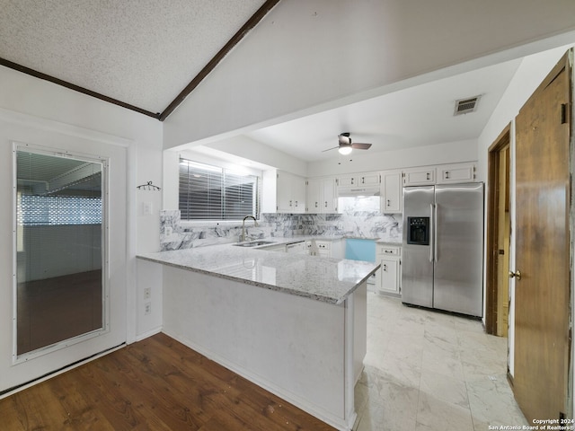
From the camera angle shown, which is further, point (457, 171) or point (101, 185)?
point (457, 171)

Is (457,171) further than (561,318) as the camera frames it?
Yes

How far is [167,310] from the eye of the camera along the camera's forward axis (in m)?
2.58

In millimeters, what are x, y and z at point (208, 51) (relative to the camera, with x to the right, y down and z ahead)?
(-702, -1464, 2043)

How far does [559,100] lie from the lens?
3.76 feet

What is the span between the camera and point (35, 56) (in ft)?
5.49

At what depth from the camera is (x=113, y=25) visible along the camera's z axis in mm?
1626

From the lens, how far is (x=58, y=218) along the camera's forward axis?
1.94 metres

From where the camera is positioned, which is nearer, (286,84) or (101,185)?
(286,84)

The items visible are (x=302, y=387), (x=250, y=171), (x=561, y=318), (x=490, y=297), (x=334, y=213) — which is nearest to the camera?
(x=561, y=318)

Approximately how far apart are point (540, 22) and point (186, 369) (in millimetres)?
3102

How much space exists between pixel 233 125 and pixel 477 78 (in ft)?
7.02

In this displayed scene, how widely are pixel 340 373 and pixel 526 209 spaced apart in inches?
62.7

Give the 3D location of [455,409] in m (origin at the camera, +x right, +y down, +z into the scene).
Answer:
(1.16, 1.34, 1.59)

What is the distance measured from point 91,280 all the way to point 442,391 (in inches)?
123

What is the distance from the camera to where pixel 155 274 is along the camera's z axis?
2596 mm

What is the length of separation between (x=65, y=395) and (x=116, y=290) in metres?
0.83

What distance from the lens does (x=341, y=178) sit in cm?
469

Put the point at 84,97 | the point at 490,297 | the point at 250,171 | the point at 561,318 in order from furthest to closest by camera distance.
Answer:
the point at 250,171
the point at 490,297
the point at 84,97
the point at 561,318

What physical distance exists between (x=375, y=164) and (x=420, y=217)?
4.51ft

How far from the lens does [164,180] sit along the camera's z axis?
2652 mm

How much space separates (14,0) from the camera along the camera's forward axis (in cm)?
135

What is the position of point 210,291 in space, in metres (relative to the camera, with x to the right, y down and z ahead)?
(-0.72, 0.71, 2.15)
